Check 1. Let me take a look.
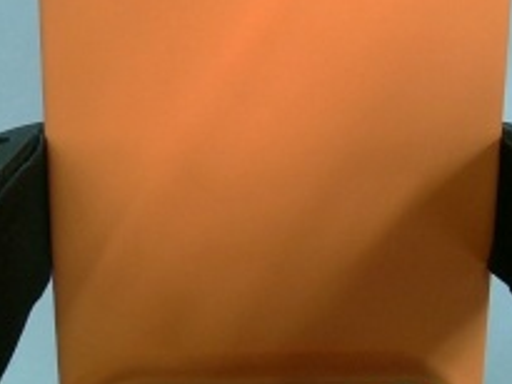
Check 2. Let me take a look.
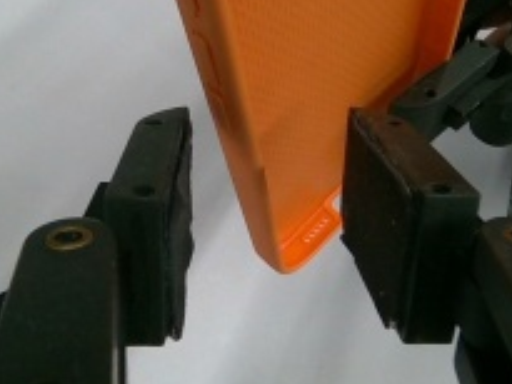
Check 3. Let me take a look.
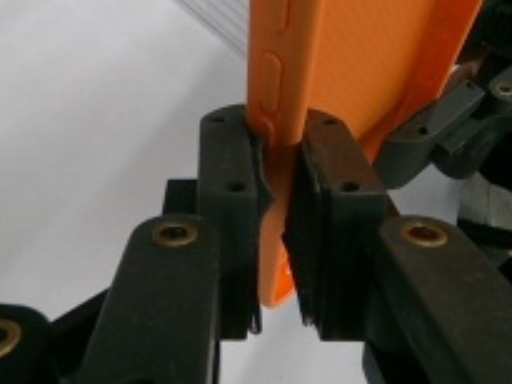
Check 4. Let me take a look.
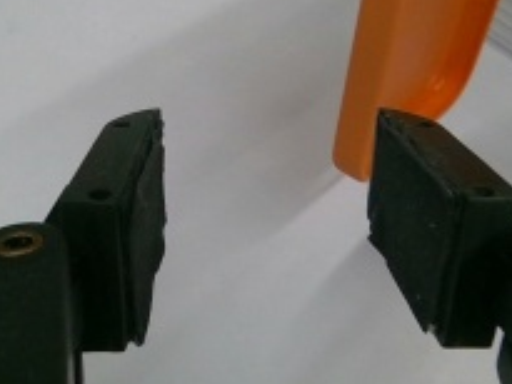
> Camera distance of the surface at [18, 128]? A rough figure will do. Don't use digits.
twenty-two centimetres
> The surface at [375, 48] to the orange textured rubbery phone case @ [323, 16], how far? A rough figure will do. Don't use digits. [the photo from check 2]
three centimetres
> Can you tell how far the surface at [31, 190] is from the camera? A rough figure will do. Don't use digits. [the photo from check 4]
twenty centimetres
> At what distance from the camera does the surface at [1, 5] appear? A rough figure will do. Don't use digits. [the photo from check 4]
twenty-five centimetres
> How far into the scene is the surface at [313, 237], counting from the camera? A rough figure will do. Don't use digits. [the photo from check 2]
sixteen centimetres
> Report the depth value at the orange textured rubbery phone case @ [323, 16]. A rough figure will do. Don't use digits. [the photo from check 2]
eleven centimetres
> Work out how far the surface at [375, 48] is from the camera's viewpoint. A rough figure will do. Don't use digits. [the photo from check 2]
thirteen centimetres
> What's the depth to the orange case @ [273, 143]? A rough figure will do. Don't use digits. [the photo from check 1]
eight centimetres
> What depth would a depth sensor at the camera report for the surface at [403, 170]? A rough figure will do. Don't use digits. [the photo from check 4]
nine centimetres
